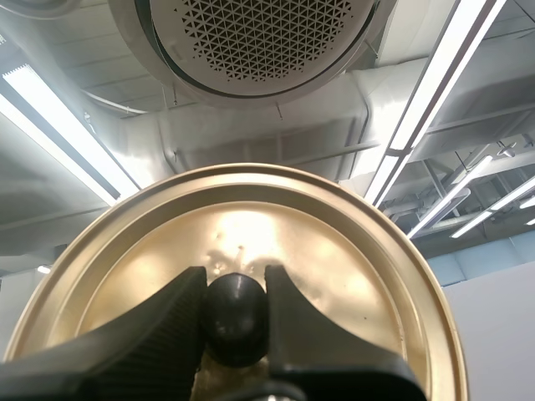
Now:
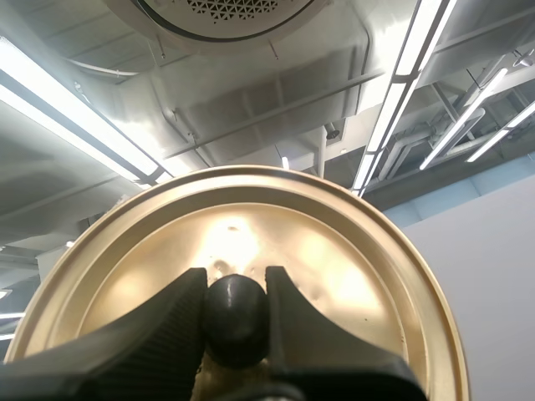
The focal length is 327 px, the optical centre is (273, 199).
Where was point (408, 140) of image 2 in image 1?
[396, 209]
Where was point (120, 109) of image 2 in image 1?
[123, 143]
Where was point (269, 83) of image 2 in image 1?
[270, 139]
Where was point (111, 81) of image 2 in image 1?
[119, 115]
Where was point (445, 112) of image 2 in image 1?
[433, 187]
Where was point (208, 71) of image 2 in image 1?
[214, 120]
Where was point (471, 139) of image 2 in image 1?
[456, 215]
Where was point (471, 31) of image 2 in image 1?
[461, 119]
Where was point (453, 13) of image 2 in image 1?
[445, 102]
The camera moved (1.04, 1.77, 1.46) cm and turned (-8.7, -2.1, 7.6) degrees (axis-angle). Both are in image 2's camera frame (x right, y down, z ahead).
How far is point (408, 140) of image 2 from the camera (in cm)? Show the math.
In image 1: (396, 209)
Lens distortion: small
With the camera's turn undone = (396, 209) rotated by (8.7, 2.1, -7.6) degrees = (408, 141)
Parallax in y = 141 - 140 = 1 px, too small to triangulate
Depth by eye ~ 426.9 cm
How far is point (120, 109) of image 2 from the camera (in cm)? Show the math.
In image 1: (123, 143)
Lens distortion: small
With the camera's turn undone = (123, 143) rotated by (8.7, 2.1, -7.6) degrees = (123, 112)
Parallax in x = 123 - 120 = 3 px, too small to triangulate
Depth by eye ~ 217.2 cm
